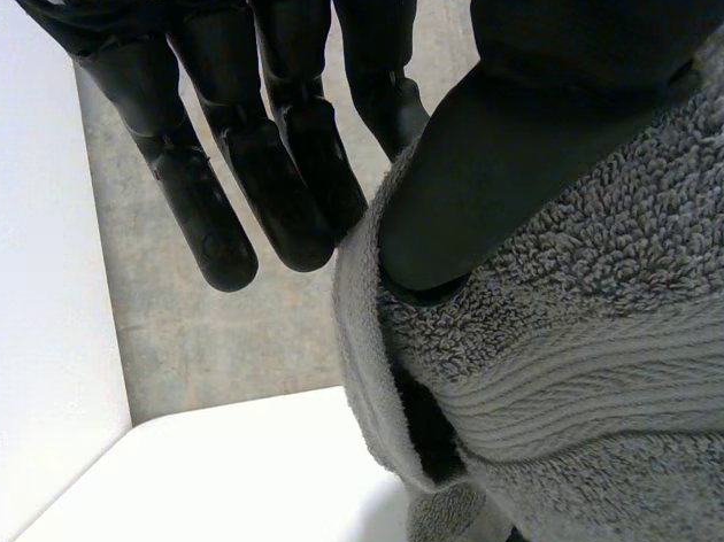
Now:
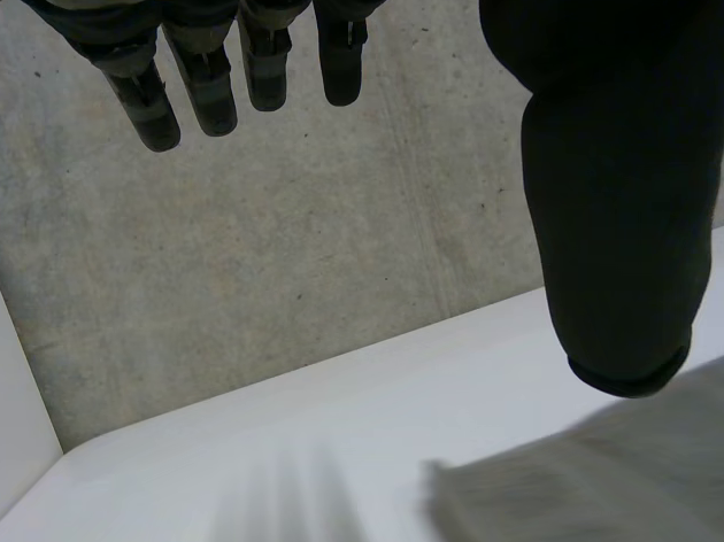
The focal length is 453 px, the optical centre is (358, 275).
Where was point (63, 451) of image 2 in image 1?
[132, 425]
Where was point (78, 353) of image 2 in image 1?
[158, 338]
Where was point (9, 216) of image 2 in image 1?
[123, 211]
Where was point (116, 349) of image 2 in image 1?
[191, 340]
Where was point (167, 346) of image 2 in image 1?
[235, 344]
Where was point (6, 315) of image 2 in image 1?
[106, 296]
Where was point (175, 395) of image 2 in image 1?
[234, 390]
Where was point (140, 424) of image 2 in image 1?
[201, 411]
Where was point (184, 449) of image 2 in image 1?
[244, 439]
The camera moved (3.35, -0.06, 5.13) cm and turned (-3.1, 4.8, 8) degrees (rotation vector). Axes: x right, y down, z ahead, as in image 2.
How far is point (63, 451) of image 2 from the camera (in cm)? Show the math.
Match in image 1: (132, 425)
Lens distortion: small
Corrected for the turn = (132, 425) rotated by (3.1, -4.8, -8) degrees = (110, 438)
Parallax in x = 110 - 63 = 47 px
Pixels from centre = 110 - 358 = -248 px
Depth = (focal length * move right - pixels from centre * move ahead) / parallax = (453 * 3.35 - (-248) * 5.13) / 47 = (1517.55 - (-1272.24)) / 47 = 2789.79 / 47 = 59.4 cm
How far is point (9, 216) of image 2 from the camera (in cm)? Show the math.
Match in image 1: (123, 211)
Lens distortion: small
Corrected for the turn = (123, 211) rotated by (3.1, -4.8, -8) degrees = (62, 220)
Parallax in x = 62 - 9 = 53 px
Pixels from centre = 62 - 358 = -296 px
Depth = (focal length * move right - pixels from centre * move ahead) / parallax = (453 * 3.35 - (-296) * 5.13) / 53 = (1517.55 - (-1518.48)) / 53 = 3036.03 / 53 = 57.3 cm
